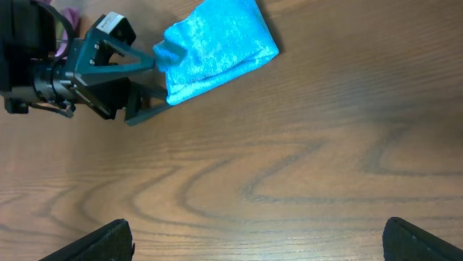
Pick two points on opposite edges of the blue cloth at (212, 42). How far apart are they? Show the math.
Real size ≈ 15.9 cm
Edges: (158, 67), (263, 19)
Apparent size = √((263 − 158)² + (67 − 19)²) = 115 px
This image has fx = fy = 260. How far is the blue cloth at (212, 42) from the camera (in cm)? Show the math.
Depth = focal length × real size / apparent size = 260 × 15.9 / 115 = 35.9 cm
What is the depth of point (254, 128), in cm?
32.0
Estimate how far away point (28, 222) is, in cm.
47.0
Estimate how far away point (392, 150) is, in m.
0.252
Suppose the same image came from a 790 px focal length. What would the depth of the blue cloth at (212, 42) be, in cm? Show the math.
Depth = focal length × real size / apparent size = 790 × 15.9 / 115 = 109.2 cm
